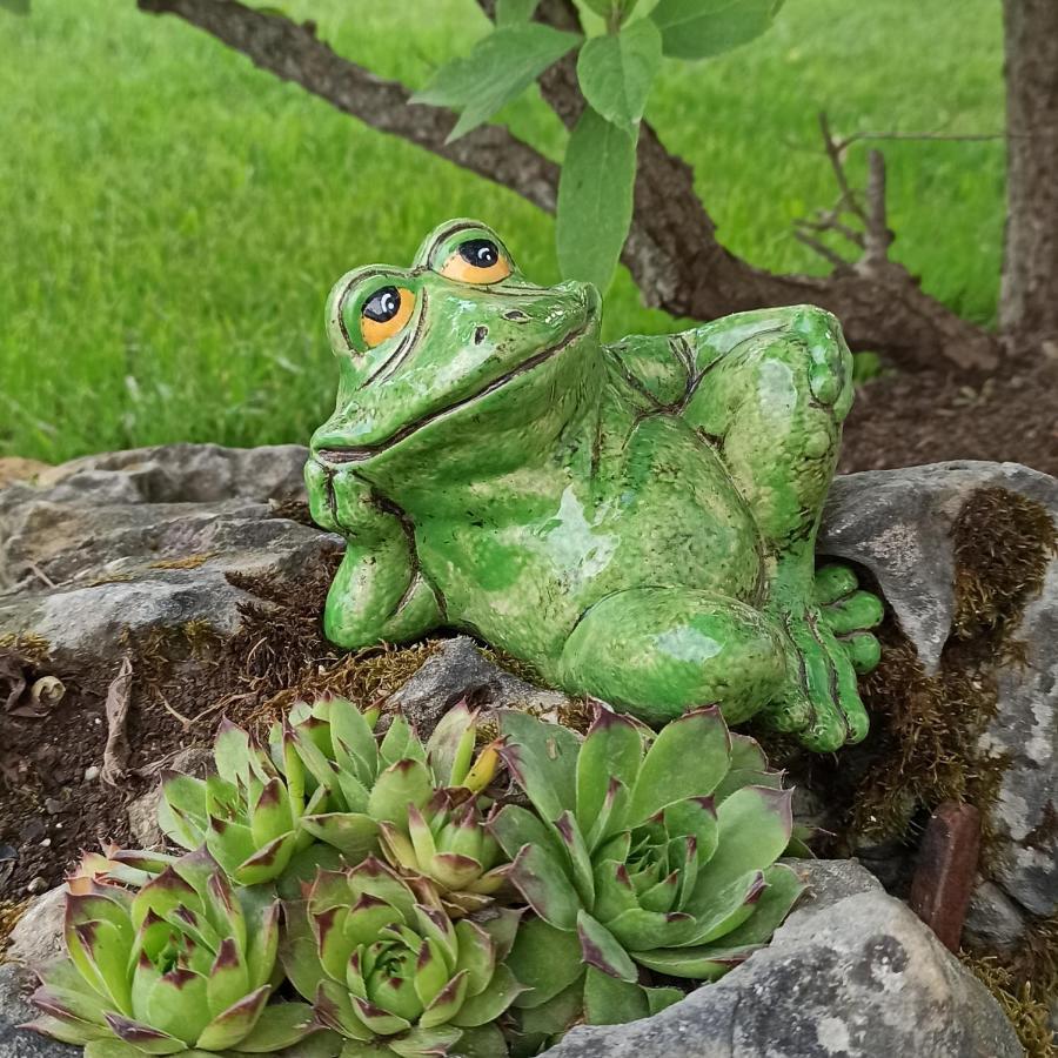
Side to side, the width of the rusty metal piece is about 2.4 centimetres.
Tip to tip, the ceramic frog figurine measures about 24.4 centimetres.
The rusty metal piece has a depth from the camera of 70.8 centimetres.
